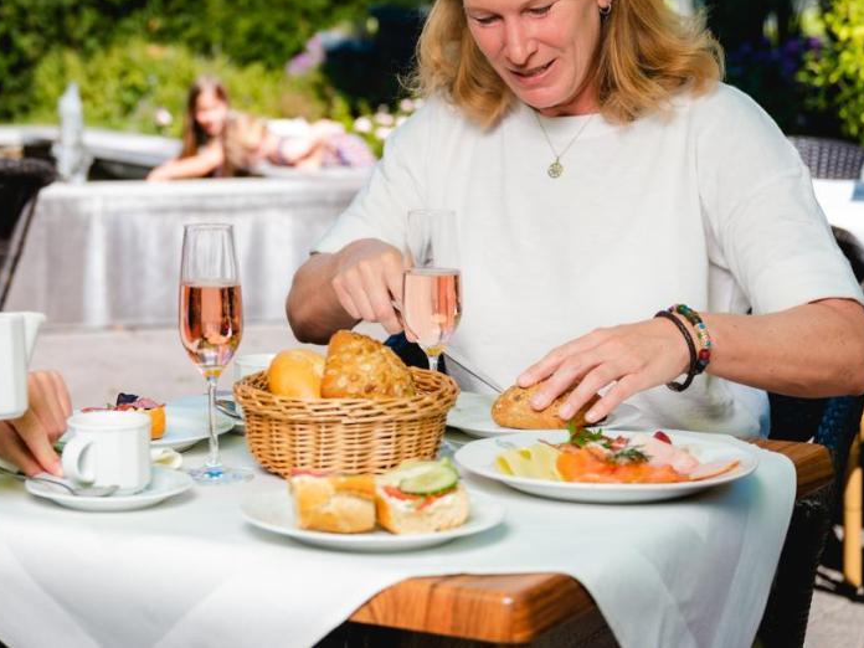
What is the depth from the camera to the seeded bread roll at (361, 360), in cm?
210.7
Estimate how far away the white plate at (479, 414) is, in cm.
239.1
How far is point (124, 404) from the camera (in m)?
2.32
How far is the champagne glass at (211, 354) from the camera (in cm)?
213.7
